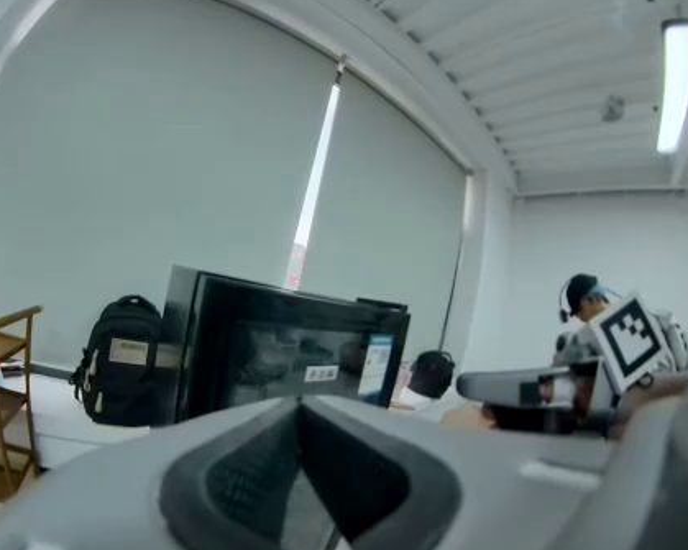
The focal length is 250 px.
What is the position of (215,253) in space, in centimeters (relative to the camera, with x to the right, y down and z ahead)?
(-54.6, -9.5, 96.7)

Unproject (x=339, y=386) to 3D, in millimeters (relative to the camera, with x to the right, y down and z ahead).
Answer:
(-3, 170, 363)

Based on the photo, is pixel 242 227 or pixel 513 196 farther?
pixel 513 196

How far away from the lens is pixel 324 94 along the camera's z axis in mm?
1257

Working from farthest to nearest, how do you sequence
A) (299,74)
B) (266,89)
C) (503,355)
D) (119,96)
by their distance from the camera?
(503,355) > (299,74) > (266,89) > (119,96)

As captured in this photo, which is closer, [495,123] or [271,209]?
[271,209]

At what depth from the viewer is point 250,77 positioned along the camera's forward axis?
0.975 meters

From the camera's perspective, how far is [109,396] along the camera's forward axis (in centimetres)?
52.9

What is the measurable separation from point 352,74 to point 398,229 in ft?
3.471

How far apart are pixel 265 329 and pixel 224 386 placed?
0.272 ft

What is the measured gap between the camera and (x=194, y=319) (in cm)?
22.4

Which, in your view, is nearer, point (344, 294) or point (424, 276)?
point (344, 294)

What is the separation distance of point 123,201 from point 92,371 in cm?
64.7

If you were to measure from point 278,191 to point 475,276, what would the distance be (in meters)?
1.874

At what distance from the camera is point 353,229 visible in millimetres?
1429

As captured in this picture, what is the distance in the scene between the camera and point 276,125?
1092mm

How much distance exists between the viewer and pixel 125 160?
2.214 ft

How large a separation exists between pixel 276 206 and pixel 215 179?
31.2 centimetres

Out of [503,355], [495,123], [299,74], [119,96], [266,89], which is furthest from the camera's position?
[503,355]

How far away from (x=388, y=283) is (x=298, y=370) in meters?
1.399

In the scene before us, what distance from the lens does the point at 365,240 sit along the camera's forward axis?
149.7cm

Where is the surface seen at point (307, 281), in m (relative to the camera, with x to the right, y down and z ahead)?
(-0.182, 0.034, 1.254)

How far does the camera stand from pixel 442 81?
5.142 feet
